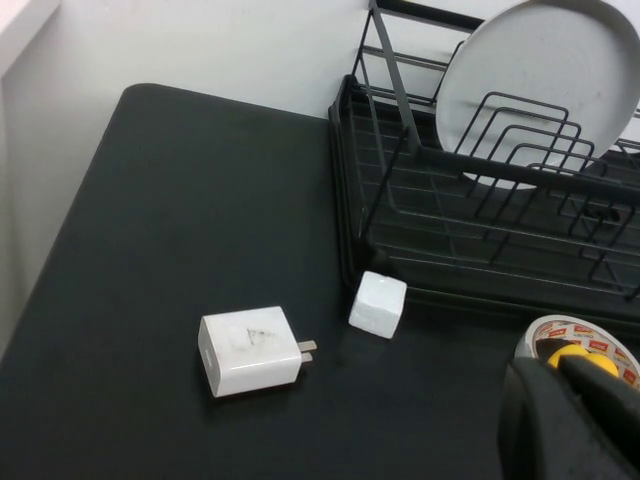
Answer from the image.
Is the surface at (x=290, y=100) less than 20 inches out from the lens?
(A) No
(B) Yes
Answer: (A)
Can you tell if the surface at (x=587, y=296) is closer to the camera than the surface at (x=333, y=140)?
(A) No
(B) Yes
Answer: (B)
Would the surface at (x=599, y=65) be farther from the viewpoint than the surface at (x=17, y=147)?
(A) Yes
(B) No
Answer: (B)
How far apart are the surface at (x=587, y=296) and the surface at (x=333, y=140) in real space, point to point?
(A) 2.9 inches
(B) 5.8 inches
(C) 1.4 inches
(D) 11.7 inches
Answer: (D)
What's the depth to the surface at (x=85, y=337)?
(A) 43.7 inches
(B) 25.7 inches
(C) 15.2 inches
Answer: (C)
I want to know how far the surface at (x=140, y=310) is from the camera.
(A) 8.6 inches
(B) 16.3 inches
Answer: (B)
